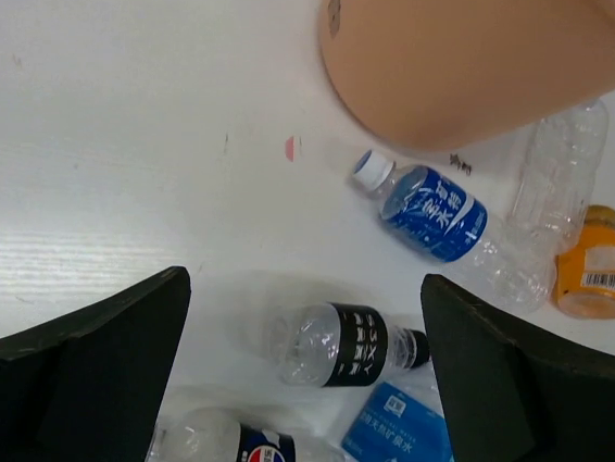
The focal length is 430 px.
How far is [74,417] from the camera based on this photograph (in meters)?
0.083

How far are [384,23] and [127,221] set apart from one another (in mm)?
229

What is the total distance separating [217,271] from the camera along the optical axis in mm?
333

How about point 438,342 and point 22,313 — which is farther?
point 22,313

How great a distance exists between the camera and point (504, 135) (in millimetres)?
456

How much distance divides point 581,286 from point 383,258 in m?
0.209

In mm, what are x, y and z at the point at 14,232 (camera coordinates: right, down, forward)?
(-197, 1, 291)

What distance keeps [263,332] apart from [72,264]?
146mm

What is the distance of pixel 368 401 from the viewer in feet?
1.156

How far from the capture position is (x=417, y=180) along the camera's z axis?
34.7cm

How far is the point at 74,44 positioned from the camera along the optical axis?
318mm

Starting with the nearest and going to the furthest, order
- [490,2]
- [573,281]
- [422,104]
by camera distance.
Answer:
[490,2] < [422,104] < [573,281]

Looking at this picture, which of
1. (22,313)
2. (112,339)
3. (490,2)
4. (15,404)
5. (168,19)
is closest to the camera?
(15,404)

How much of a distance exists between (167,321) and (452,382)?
0.085 meters

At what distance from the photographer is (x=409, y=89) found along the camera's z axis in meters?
0.313

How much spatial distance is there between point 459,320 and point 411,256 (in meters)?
0.293

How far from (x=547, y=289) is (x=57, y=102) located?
0.485 m

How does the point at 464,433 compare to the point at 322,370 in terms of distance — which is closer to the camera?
the point at 464,433

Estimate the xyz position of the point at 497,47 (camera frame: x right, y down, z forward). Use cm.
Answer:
(10.8, -10.5, 23.9)

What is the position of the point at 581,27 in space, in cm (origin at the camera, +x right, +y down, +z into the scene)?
(13.4, -9.9, 20.2)

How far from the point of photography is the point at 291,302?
350 millimetres

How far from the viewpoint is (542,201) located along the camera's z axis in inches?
18.24

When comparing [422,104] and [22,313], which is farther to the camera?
[422,104]
